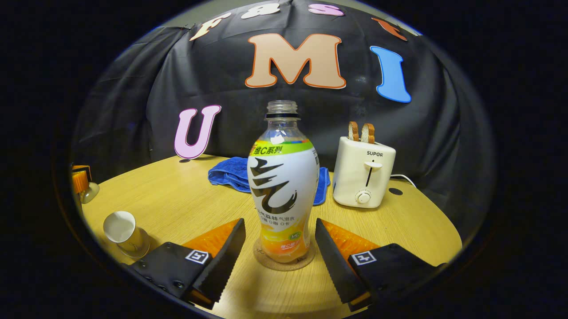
Which one is more in the foreground, the surface at (308, 206) or the surface at (321, 159)?
surface at (308, 206)
Which one is more in the foreground, the surface at (375, 108) or the surface at (319, 269)?
surface at (319, 269)
Which one is more in the foreground, the surface at (339, 264) or the surface at (270, 108)?
surface at (339, 264)
What's the camera's distance to the surface at (293, 173) in cm? Just the number.
10.4
